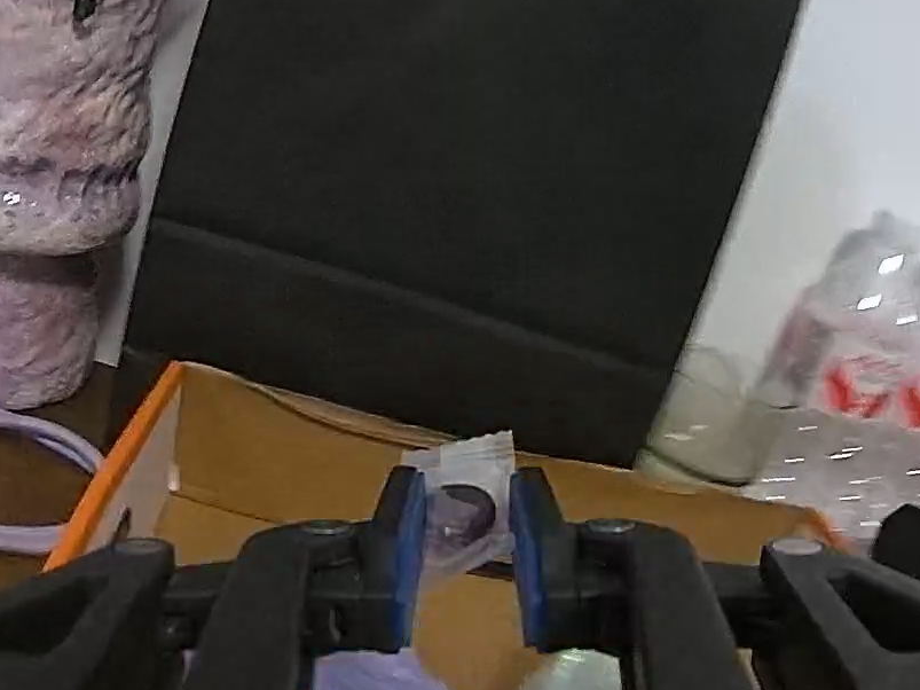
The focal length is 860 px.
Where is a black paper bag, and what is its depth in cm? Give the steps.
Location: (465, 127)
Edges: (190, 68), (721, 236)
Size in the image = sqrt((721 - 190)^2 + (236 - 68)^2) = 557 px
Real size: about 24.5 cm
Depth = focal length * real size / size in the image = 860 * 24.5 / 557 = 37.8 cm
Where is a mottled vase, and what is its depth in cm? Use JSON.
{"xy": [26, 122], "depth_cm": 34.1}
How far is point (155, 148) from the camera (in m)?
0.44
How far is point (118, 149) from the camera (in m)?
0.39
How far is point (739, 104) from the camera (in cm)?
35.4
